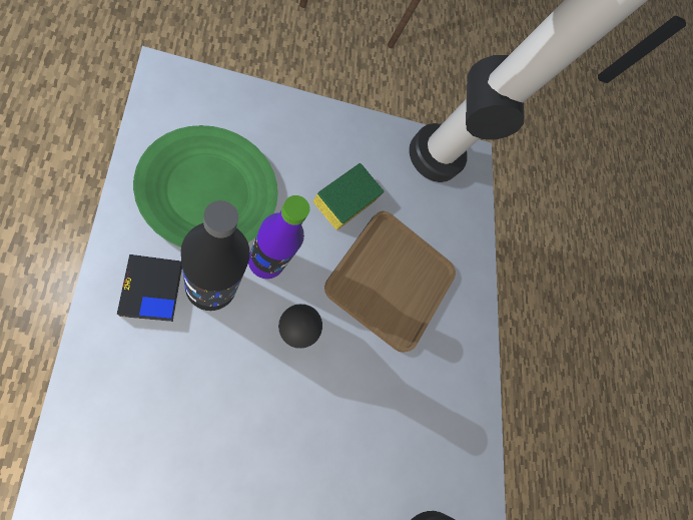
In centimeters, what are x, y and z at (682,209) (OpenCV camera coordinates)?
(161.3, -24.1, 206.7)

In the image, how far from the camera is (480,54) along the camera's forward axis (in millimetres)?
1907

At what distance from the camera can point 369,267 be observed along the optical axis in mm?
746

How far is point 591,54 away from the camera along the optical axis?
2.168m

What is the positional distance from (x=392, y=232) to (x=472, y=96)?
0.260 metres

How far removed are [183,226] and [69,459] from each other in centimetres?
34.1

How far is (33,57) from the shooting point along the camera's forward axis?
1.276 meters

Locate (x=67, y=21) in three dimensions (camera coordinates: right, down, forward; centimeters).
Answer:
(-88.7, -75.7, 134.0)

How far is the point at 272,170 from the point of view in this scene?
28.21 inches

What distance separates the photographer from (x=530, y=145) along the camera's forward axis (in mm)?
1853

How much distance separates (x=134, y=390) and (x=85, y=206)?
843 mm

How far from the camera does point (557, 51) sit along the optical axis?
21.62 inches

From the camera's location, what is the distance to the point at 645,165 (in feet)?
6.782

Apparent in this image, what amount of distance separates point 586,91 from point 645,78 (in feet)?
1.562

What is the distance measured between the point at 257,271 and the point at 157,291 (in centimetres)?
14.4

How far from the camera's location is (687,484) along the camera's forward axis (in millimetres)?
1636

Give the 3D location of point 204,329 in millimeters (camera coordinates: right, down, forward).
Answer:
(-212, 103, 635)
